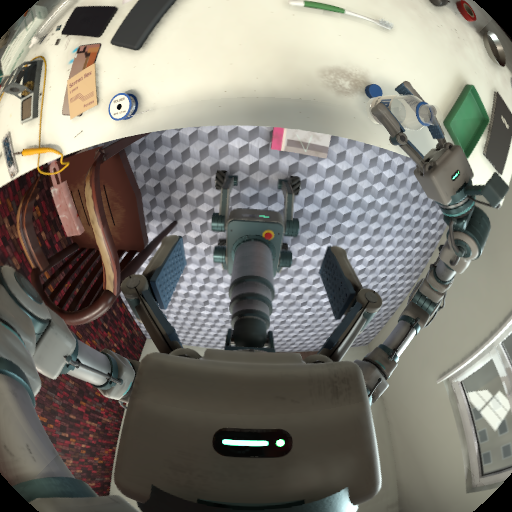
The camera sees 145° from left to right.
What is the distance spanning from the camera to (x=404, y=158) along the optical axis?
0.92 m

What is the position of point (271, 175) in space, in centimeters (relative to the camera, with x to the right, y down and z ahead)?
(8.6, -44.5, 105.7)

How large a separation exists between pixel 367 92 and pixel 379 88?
24 millimetres

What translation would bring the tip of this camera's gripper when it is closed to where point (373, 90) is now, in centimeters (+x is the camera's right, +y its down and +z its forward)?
(19.4, -27.0, 7.6)

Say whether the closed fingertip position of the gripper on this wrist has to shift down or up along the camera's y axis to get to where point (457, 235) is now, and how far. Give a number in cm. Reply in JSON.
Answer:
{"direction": "up", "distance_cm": 2.8}

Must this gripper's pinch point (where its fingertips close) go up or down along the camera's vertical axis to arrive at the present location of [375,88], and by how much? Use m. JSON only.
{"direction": "up", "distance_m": 0.274}

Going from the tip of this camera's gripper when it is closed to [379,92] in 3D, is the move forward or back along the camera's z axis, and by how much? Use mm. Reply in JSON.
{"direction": "forward", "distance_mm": 76}

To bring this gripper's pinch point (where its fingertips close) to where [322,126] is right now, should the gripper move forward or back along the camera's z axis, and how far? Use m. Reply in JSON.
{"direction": "forward", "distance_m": 0.140}

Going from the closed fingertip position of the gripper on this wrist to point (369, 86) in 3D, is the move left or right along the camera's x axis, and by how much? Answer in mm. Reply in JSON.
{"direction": "right", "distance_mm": 186}

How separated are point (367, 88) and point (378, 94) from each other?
0.02 metres

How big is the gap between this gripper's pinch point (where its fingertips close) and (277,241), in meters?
0.72

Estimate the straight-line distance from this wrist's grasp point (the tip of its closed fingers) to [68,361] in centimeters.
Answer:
27.1

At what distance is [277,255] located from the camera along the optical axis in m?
0.89

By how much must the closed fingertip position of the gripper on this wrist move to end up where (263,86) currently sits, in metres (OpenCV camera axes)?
(0.013, -0.265, 0.103)

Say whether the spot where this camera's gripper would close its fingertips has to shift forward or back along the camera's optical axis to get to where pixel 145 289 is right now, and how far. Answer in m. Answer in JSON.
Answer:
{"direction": "back", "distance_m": 0.048}

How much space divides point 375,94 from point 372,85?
17 millimetres

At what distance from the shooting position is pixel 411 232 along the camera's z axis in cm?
123.8

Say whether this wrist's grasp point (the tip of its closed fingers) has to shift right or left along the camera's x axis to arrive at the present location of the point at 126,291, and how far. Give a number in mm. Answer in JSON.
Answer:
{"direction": "left", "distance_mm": 62}

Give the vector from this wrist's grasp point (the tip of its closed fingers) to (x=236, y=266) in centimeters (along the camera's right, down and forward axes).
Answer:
(-7.0, 3.9, 59.8)

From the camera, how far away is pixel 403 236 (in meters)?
1.26
